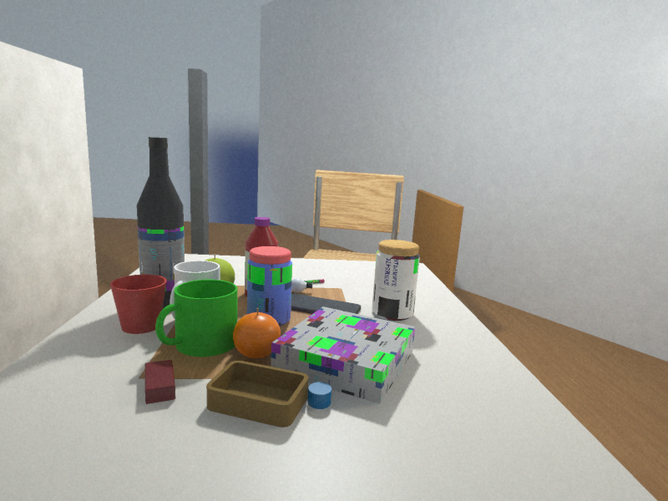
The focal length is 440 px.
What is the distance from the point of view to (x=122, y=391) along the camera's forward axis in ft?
1.751

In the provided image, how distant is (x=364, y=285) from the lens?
3.277 feet

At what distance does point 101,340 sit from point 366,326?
0.399 metres

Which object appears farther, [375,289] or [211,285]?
[375,289]

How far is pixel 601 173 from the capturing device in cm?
239.2

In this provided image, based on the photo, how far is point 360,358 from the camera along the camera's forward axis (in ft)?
1.831

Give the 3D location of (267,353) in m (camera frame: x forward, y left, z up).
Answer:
(0.619, 0.094, -0.146)

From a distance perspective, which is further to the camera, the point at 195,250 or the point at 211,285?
the point at 195,250

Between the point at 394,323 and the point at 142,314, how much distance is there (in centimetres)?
39.0

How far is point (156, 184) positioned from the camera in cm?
73.7

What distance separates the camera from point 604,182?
238.3 cm

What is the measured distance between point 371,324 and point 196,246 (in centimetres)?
163.5

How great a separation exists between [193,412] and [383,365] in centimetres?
23.1

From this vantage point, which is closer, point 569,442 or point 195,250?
point 569,442

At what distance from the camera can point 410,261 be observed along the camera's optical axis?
0.775 meters

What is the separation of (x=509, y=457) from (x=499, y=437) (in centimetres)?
3.2

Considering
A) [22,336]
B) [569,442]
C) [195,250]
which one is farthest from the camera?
[195,250]

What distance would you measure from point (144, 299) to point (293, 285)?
0.312m

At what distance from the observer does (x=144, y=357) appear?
0.616 m

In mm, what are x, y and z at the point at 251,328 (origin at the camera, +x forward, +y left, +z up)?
(606, 114, -108)

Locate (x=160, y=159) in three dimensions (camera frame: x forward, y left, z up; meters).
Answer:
(0.736, 0.291, 0.152)

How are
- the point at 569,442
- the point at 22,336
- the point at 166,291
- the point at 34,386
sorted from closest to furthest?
1. the point at 569,442
2. the point at 34,386
3. the point at 166,291
4. the point at 22,336

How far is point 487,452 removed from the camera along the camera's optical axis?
463 millimetres
